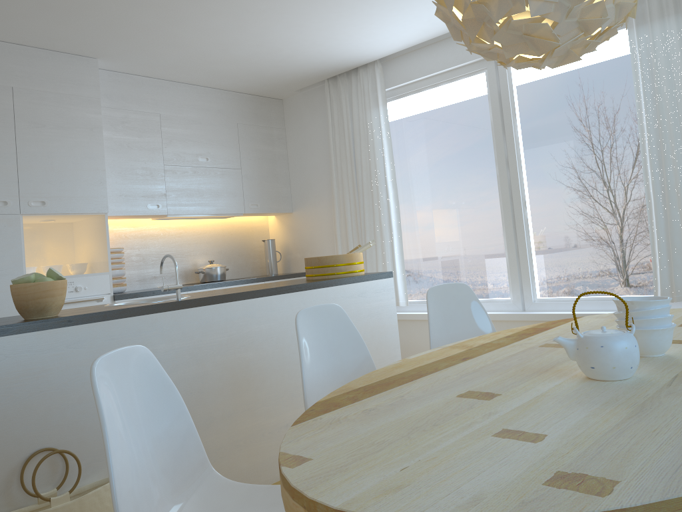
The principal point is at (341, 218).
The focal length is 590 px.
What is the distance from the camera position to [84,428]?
89.6 inches

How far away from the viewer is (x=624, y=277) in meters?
3.88

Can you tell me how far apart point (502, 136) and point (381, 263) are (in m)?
1.45

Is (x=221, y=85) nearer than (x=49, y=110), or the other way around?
(x=49, y=110)

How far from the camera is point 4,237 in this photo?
378 cm

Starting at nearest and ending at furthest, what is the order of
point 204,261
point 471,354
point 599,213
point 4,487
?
point 471,354 < point 4,487 < point 599,213 < point 204,261

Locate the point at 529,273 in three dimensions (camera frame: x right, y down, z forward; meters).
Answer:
(1.37, 0.40, 4.29)

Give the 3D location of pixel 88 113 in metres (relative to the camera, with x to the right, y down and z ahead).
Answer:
(-1.83, -0.76, 4.29)

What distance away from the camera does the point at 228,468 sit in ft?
8.94

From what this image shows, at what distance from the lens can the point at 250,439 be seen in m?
2.83

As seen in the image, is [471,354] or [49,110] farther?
[49,110]

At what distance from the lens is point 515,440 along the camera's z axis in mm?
1057

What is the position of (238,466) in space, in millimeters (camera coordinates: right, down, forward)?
(-482, 1159, 2761)

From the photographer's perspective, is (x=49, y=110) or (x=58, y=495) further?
(x=49, y=110)

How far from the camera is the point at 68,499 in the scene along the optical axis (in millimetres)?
2071

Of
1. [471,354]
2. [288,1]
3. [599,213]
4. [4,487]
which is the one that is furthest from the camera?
[599,213]

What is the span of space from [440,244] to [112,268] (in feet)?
8.61

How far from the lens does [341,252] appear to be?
539cm

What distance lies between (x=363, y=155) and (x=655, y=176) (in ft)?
7.68

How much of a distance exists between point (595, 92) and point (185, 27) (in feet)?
9.17

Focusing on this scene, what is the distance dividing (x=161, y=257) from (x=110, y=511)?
3222 mm

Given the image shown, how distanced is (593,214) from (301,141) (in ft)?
9.42

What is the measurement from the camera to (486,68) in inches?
178
